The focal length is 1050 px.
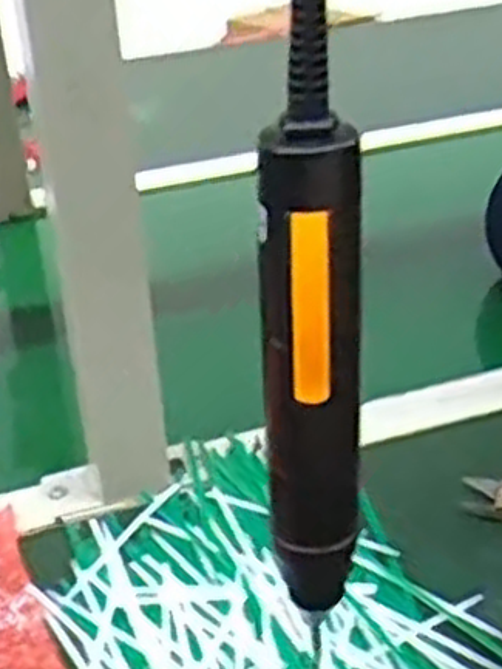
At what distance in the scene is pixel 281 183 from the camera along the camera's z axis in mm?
312

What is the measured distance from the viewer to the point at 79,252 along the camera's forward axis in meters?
0.55

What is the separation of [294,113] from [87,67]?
21.0cm

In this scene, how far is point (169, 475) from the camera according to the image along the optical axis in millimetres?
613

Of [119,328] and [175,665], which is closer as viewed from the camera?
[175,665]

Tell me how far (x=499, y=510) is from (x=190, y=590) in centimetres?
18.1

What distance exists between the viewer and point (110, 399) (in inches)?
22.96

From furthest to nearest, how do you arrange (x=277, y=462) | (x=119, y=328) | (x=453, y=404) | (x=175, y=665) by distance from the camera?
(x=453, y=404), (x=119, y=328), (x=175, y=665), (x=277, y=462)

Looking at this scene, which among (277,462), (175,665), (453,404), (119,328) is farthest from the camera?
(453,404)

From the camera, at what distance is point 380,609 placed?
0.51 m

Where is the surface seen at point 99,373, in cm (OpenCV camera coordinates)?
(-8.3, 2.2, 57.9)

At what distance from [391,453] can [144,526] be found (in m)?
0.16

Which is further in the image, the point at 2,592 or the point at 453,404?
the point at 453,404

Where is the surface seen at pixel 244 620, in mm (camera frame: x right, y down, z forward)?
(-3, 139, 503)

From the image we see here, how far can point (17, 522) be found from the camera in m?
0.58

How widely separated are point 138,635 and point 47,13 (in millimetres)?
293

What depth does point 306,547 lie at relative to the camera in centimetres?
38.1

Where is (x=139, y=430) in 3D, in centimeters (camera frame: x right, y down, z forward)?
(-6.3, 5.4, 59.0)

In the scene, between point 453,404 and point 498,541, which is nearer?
point 498,541

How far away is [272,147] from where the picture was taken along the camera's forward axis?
311mm

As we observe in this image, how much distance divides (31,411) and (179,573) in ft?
2.01

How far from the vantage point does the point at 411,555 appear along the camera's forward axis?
549mm

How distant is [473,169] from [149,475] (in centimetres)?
66.2
